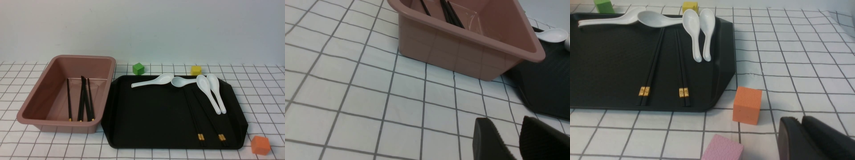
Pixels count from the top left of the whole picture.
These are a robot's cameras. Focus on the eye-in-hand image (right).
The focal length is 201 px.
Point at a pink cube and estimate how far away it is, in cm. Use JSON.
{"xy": [722, 147], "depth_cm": 20.8}
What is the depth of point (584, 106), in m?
0.279
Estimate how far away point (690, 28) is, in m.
0.415
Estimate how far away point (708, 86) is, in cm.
31.4
